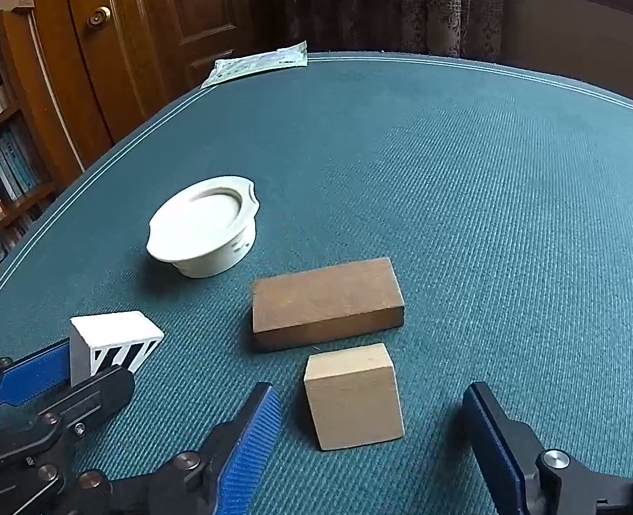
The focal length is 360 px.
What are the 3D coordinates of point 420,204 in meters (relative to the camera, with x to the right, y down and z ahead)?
(0.056, -0.030, 0.192)

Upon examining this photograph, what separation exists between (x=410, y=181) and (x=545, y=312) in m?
0.111

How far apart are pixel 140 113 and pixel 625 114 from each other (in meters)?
1.160

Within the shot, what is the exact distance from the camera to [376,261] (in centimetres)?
14.8

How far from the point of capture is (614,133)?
229 millimetres

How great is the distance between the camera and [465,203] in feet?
0.611

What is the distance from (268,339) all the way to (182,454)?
0.065m

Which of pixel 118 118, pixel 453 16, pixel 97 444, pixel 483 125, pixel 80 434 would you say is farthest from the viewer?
pixel 118 118

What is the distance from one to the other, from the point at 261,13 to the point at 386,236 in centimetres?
110.8

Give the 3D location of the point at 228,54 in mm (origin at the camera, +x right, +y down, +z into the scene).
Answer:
(-297, -637, 991)

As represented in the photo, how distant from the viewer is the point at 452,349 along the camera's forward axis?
0.421 ft

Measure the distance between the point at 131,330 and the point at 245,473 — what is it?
0.097m

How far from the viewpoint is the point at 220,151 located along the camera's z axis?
0.283m

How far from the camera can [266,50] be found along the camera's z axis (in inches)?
40.61

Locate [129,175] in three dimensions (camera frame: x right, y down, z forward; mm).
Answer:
(-173, -78, 297)

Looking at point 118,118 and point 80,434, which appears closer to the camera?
point 80,434

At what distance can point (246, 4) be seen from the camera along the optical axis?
0.913m

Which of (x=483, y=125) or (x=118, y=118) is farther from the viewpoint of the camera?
(x=118, y=118)

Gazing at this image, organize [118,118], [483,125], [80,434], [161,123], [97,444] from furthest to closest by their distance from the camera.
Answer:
[118,118]
[161,123]
[483,125]
[97,444]
[80,434]

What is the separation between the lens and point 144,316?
16.9 cm

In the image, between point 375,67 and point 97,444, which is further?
point 375,67

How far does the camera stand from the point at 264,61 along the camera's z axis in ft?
1.471

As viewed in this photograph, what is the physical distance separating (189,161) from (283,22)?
977mm
